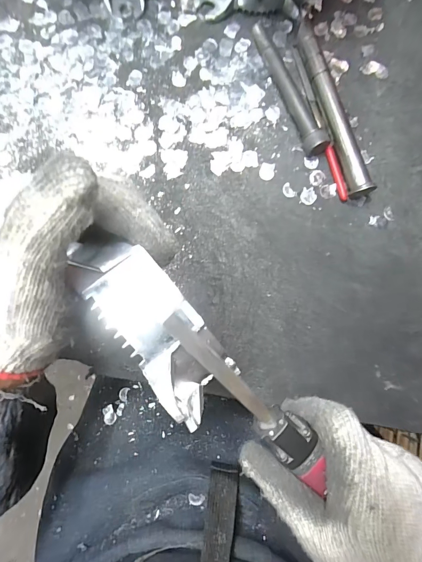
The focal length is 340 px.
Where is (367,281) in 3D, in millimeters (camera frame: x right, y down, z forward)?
(151, 1, 325)

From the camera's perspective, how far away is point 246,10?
14.24 inches

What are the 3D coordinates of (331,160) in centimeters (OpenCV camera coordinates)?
(12.0, -12.0, 33.7)

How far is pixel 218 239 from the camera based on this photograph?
1.059ft

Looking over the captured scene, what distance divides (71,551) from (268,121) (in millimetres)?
448

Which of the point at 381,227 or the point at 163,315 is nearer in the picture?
the point at 163,315

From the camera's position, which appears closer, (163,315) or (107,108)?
(163,315)

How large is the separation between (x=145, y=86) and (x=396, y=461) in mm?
383

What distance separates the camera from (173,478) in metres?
0.31

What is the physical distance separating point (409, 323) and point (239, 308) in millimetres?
162

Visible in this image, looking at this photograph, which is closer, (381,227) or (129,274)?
(129,274)

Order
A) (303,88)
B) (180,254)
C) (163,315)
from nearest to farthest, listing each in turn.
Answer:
(163,315)
(180,254)
(303,88)

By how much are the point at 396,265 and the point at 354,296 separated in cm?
5.1

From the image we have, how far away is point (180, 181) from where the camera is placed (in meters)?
0.33

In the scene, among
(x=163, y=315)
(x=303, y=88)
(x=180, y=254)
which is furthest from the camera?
(x=303, y=88)

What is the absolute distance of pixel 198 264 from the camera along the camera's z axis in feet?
1.04

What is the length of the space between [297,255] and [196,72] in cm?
21.5

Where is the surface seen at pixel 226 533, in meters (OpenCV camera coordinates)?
(0.013, 0.204, 0.273)

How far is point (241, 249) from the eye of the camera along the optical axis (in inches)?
12.69

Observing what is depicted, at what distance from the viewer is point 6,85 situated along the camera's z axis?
337 mm

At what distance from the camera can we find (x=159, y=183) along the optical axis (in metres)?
0.33

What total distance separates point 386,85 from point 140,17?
0.886 feet

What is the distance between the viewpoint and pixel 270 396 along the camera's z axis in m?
0.30
